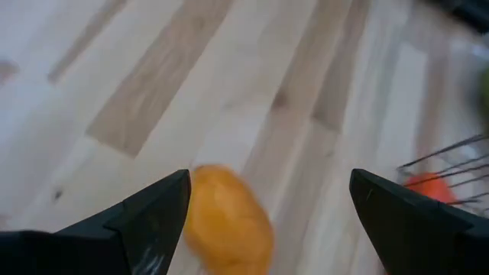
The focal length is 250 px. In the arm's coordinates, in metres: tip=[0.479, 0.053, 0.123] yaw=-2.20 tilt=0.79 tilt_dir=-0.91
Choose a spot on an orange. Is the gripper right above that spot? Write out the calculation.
Orange: pixel (228, 221)
Going straight down, the gripper lands at: (236, 200)
Gap right in the picture ≈ -0.006 m
Gap up in the picture ≈ -0.013 m
Picture right, in the arm's axes = (cos(yaw), sin(yaw)) = (cos(-2.20), sin(-2.20)) = (-0.589, -0.808)
Picture up, in the arm's axes = (-sin(yaw), cos(yaw)) = (0.808, -0.589)
Move = gap right × picture right + gap up × picture up = -0.006 × (-0.589, -0.808) + (-0.013) × (0.808, -0.589) = (-0.007, 0.013) m
Target = tip + move = (0.479, 0.053) + (-0.007, 0.013) = (0.472, 0.066) m
Distance to move = √((-0.007)² + 0.013²) = 0.015 m
Lined up (within 0.02 m)? 0.015 < 0.02, so yes
